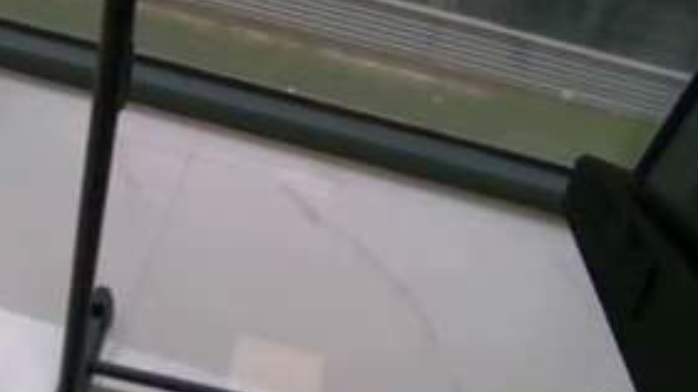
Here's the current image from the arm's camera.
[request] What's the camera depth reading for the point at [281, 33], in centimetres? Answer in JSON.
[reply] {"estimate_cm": 145}
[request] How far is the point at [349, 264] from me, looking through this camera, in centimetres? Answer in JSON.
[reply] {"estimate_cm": 129}
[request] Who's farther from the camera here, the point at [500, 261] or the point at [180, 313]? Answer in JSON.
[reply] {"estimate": "point at [500, 261]"}
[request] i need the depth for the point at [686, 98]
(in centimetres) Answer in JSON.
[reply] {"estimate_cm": 151}
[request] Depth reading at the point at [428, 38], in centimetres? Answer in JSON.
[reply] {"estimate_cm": 146}
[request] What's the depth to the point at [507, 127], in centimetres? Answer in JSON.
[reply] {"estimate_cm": 155}
